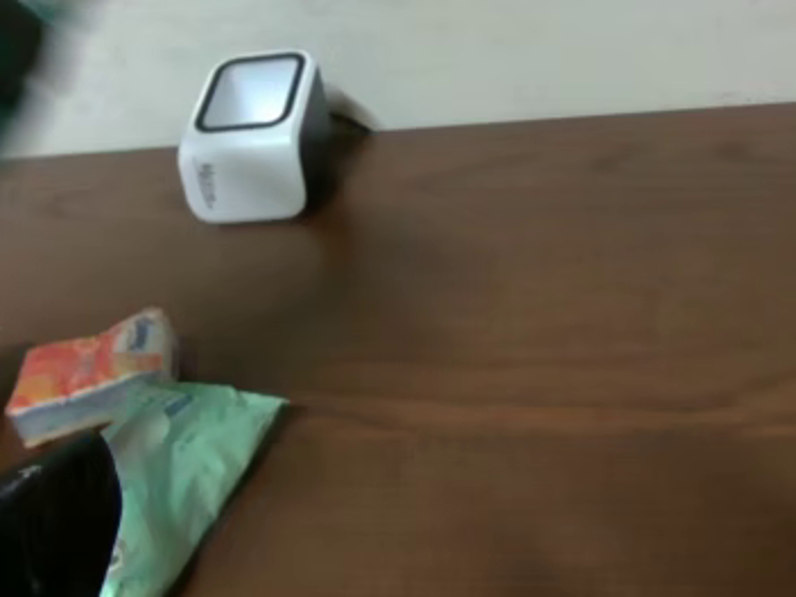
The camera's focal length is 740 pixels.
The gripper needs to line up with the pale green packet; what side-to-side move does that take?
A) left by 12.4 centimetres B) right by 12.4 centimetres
A
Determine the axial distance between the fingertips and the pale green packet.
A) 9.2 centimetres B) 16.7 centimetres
B
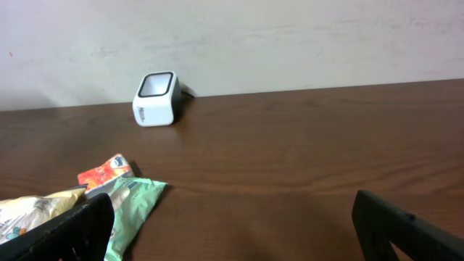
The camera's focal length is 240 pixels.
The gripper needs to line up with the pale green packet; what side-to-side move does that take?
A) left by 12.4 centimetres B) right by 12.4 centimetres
A
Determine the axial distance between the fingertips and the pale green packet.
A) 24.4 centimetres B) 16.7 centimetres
B
